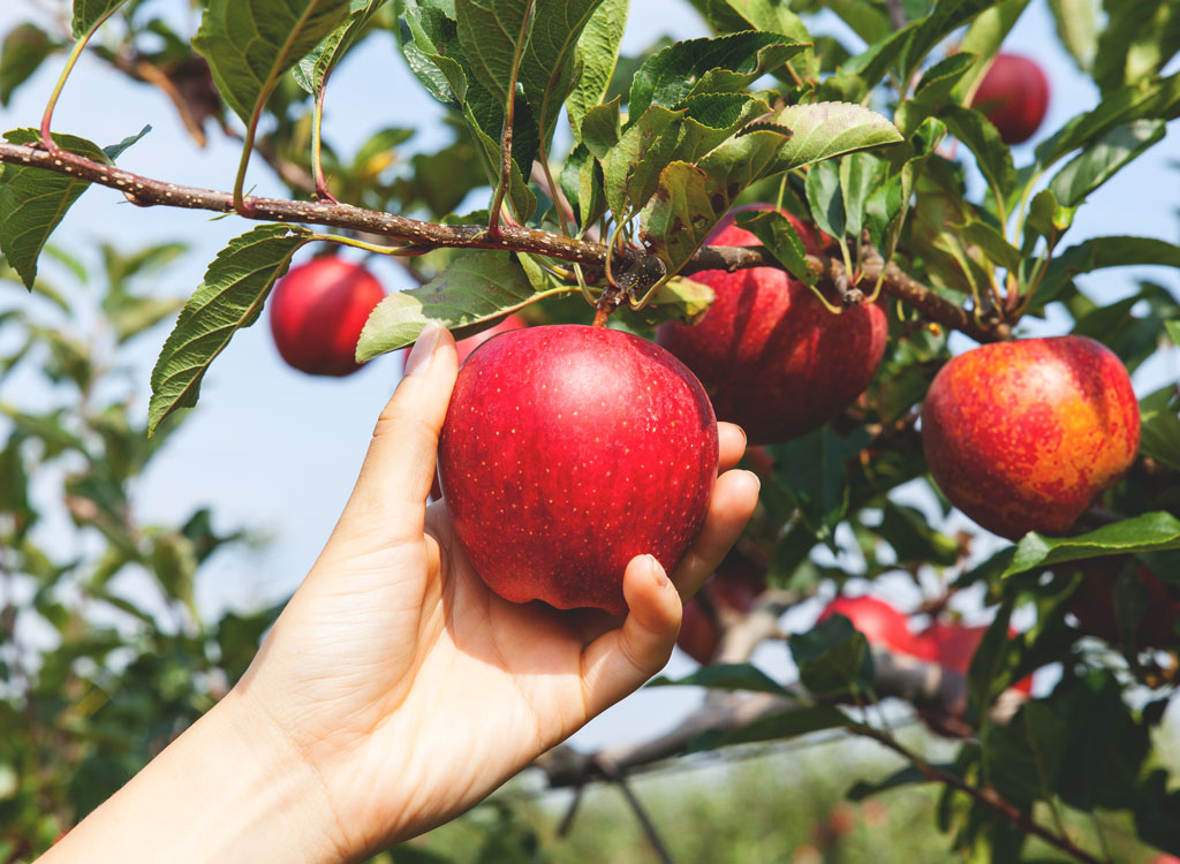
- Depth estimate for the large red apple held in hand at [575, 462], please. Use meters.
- 0.389 meters from the camera.
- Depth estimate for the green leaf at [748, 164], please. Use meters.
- 0.383 meters from the camera.
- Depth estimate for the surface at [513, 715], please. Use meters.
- 0.450 meters from the camera.
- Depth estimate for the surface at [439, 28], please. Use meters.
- 0.413 meters from the camera.
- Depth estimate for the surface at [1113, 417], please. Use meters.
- 0.456 meters from the camera.
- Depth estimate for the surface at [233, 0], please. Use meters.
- 0.334 meters from the camera.
